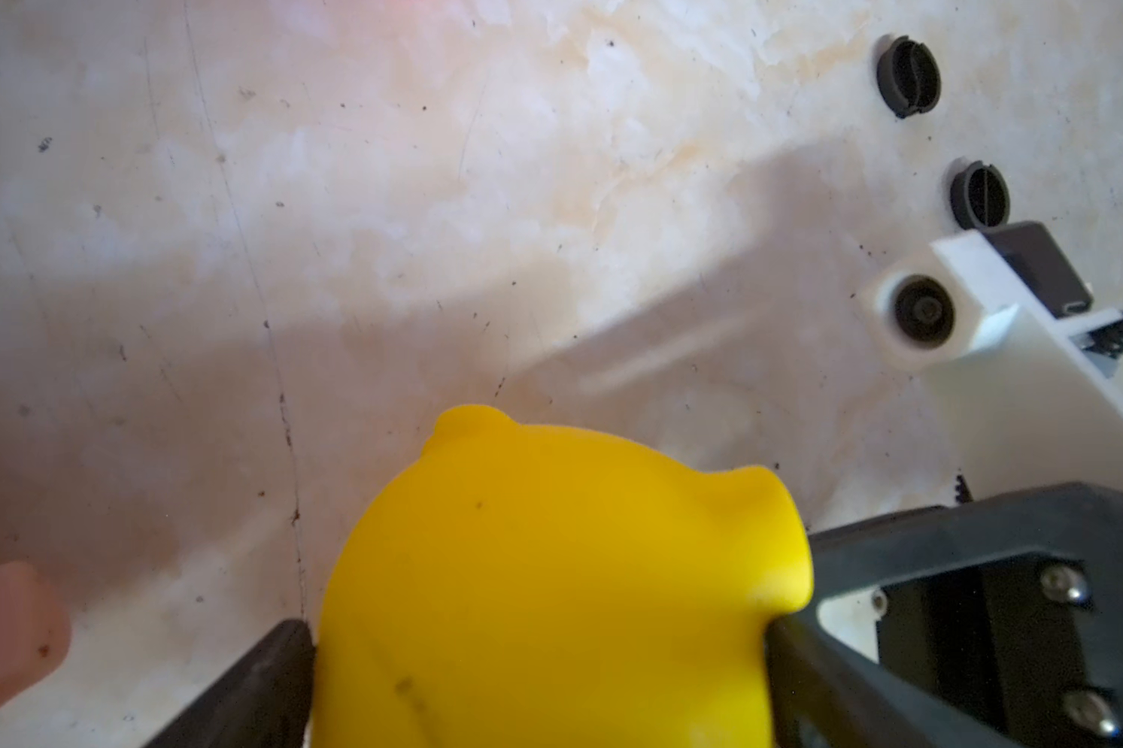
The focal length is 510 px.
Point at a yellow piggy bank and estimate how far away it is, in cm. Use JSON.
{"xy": [560, 585], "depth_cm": 7.7}
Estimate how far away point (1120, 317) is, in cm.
14.1
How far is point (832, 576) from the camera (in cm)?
10.2
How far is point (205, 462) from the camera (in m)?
0.144
